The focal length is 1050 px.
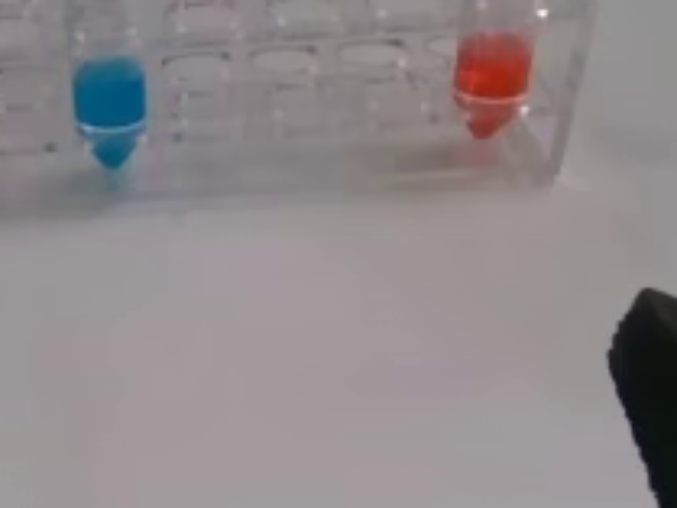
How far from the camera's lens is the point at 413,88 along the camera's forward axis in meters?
0.422

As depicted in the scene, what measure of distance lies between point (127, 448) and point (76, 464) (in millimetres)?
16

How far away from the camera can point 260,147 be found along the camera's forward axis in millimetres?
424

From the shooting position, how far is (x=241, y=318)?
0.358m

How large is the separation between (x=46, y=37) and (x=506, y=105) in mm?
176

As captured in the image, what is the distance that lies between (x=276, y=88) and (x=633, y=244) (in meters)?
0.141

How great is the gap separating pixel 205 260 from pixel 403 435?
4.25 inches

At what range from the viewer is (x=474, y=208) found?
1.384ft

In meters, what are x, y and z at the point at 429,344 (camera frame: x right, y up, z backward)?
(0.028, -0.030, -0.353)

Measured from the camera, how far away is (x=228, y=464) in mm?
302

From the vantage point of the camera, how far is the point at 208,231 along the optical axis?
0.400 meters

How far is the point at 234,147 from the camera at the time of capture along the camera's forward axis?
16.59 inches

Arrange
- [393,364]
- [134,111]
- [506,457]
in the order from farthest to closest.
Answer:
[134,111]
[393,364]
[506,457]

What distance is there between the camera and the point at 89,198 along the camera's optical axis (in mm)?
412

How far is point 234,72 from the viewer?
15.50 inches

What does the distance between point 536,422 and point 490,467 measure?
25 millimetres

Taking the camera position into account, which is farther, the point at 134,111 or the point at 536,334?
the point at 134,111

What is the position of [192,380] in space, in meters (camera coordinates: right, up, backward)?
(-0.047, -0.040, -0.331)

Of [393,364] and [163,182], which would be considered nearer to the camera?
[393,364]

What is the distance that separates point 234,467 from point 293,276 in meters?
0.096

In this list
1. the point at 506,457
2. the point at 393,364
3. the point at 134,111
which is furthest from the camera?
the point at 134,111

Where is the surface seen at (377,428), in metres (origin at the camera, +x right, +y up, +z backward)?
(0.011, -0.053, -0.319)

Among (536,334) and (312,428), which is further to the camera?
(536,334)
